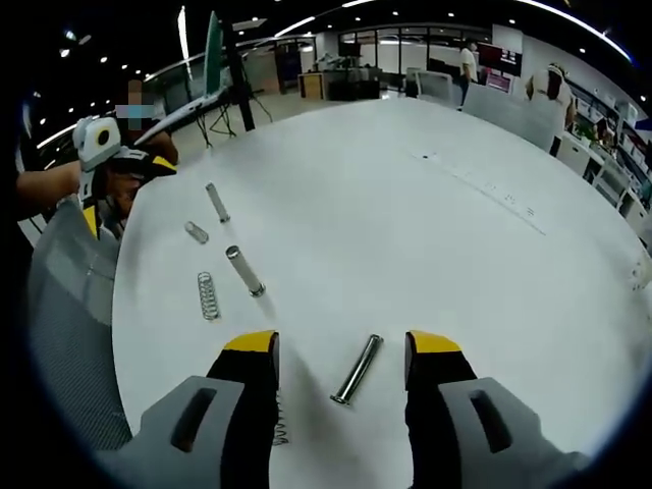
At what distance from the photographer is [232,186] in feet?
1.114

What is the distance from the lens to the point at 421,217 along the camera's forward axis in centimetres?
25.0

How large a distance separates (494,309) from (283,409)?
20.1 centimetres

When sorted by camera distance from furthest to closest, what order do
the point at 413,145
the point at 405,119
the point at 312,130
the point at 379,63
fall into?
the point at 379,63, the point at 405,119, the point at 312,130, the point at 413,145

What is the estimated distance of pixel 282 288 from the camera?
0.638 ft

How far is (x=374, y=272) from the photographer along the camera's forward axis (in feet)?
0.658

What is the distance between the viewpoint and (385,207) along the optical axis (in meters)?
0.267

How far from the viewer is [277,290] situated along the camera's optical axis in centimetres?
19.3

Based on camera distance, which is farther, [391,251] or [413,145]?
[413,145]

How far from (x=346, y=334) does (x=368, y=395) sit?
53 mm

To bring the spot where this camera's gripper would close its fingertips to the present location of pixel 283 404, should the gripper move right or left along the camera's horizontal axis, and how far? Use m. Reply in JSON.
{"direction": "left", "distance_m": 0.041}

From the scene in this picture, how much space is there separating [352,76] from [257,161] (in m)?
4.994

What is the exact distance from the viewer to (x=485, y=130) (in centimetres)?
55.3

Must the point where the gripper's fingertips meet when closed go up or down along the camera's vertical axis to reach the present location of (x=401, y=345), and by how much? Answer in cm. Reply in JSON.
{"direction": "down", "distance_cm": 2.1}

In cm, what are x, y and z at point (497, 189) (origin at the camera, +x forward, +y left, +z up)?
(28.9, -28.3, 8.7)

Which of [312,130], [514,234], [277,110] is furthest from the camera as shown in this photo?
[277,110]

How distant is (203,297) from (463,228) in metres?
0.304

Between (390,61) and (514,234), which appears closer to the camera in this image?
(514,234)

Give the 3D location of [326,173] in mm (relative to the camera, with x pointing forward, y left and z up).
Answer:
(337, 13, 107)

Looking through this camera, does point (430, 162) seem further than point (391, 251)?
Yes

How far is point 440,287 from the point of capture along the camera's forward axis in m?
0.181

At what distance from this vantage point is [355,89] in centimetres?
398.3

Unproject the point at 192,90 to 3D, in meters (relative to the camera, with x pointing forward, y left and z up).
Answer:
(3.351, 3.412, 3.593)

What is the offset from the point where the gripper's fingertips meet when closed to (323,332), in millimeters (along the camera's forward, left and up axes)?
(37, 13, -13)

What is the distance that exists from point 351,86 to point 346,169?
4.905m

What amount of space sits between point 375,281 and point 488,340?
4.79 inches

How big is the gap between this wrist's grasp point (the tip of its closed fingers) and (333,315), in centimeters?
4.8
